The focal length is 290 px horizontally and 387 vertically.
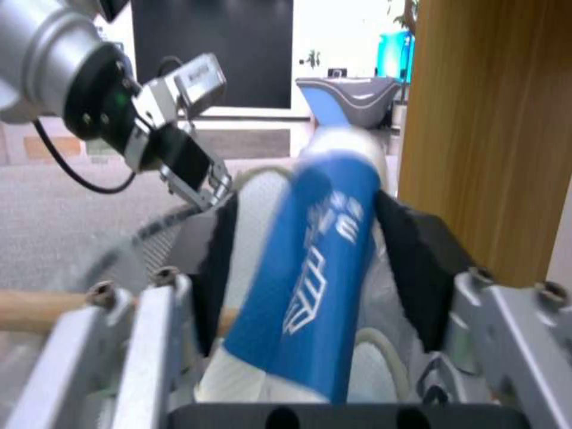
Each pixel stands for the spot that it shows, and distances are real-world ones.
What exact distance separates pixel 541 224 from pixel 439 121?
1.176 ft

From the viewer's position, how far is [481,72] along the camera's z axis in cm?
47.2

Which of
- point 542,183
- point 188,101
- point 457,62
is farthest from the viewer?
point 542,183

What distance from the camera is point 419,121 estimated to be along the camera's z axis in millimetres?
451

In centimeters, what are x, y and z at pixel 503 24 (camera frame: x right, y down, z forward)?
(35.0, -22.9, 46.4)

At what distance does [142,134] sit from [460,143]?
1.603 feet

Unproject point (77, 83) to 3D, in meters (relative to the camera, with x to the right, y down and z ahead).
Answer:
(-0.164, -0.077, 0.226)

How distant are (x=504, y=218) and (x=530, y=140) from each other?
118mm

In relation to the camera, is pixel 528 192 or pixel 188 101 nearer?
pixel 188 101

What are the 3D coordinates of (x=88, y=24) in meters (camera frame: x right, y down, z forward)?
(-0.163, -0.117, 0.237)

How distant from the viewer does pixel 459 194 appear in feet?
1.700

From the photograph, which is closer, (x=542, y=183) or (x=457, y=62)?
(x=457, y=62)

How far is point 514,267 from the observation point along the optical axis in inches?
24.48

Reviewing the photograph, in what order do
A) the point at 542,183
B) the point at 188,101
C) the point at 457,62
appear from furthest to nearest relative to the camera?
the point at 542,183 → the point at 457,62 → the point at 188,101

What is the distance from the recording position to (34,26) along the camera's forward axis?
0.701 feet

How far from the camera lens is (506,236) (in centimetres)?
58.9

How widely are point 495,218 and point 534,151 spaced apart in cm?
12.1

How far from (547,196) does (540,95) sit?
171mm

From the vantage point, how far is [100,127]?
23.8cm

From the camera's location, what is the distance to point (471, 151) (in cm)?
50.4

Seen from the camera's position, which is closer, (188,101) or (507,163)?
(188,101)

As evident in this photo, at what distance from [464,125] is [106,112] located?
0.515 meters

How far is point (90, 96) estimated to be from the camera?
23.0cm
